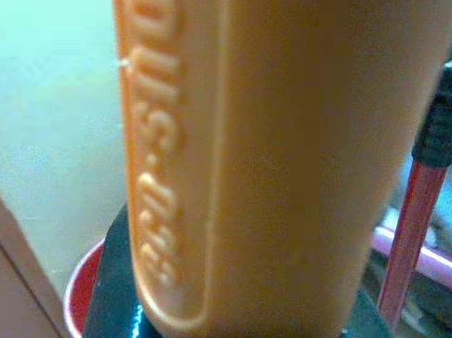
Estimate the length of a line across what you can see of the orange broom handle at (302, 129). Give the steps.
True size ~ 4.8 cm
Endpoints: (124, 129), (417, 129)
Size in pixels = 417 - 124 = 293 px
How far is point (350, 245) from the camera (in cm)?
6.1
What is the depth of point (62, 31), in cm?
52.4
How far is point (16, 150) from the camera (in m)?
0.541
